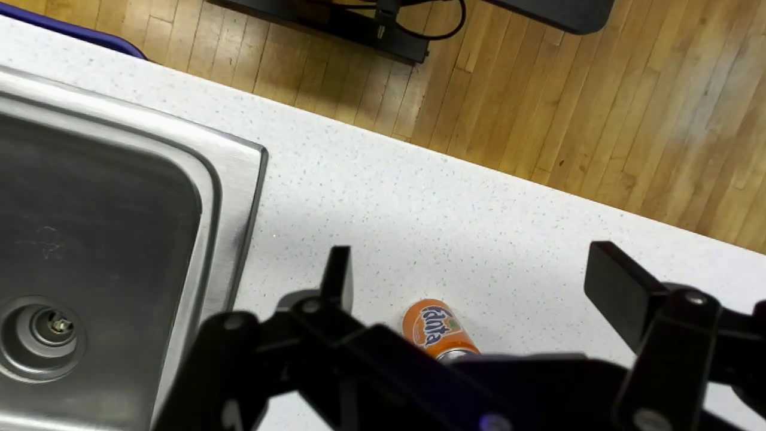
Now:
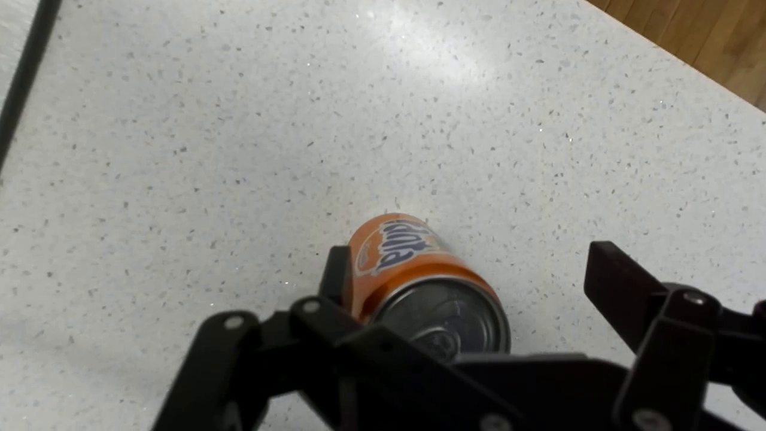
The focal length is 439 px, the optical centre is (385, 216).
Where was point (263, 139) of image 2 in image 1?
hidden
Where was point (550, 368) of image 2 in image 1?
on the gripper
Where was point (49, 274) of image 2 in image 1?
hidden
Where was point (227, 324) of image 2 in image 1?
on the gripper
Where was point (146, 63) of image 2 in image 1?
[283, 256]
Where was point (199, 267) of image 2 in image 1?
hidden
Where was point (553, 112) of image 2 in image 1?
[491, 236]
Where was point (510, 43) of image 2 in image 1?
[462, 208]
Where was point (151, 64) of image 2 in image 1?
[285, 256]
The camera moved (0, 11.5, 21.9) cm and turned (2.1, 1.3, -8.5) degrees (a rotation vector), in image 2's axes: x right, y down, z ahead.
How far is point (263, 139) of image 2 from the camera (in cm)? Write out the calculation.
Match in image 1: hidden, so can't triangulate
Estimated depth ≈ 23.3 cm
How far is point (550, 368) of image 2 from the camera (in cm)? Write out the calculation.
Match in image 1: it moves with the camera, so can't triangulate
Estimated depth ≈ 9.3 cm
